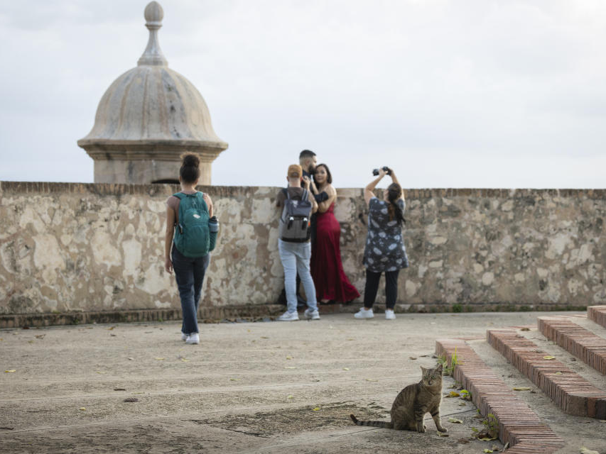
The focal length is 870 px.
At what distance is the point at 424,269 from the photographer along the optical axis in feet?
37.8

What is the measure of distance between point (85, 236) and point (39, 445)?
5.84 metres

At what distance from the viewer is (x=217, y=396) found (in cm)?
581

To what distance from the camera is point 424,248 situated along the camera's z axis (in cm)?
1148

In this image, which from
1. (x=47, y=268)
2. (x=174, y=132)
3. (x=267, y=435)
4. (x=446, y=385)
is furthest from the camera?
(x=174, y=132)

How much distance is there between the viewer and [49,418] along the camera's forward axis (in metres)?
5.17

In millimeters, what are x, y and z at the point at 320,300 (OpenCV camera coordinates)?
(220, 949, 11217)

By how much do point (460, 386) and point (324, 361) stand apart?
4.81 ft

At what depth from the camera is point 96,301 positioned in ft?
33.6

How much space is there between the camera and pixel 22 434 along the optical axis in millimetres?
4775

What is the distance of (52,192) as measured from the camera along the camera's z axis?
9985 mm

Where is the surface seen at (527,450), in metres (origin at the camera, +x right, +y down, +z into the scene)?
(1.11, 1.10, 4.28)

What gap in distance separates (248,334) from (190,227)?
1.71 metres

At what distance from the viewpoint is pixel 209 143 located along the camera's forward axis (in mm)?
16006

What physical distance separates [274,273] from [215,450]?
678 centimetres

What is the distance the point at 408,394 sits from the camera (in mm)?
4835

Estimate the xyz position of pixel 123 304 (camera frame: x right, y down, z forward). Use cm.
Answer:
(-214, 93, 1037)

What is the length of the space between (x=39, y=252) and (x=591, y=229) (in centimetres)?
710

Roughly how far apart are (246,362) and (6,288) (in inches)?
152

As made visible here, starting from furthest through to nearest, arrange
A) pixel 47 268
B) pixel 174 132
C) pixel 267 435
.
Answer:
1. pixel 174 132
2. pixel 47 268
3. pixel 267 435

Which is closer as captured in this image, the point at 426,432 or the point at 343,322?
the point at 426,432

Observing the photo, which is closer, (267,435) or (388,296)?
(267,435)

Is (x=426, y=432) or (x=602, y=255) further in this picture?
(x=602, y=255)
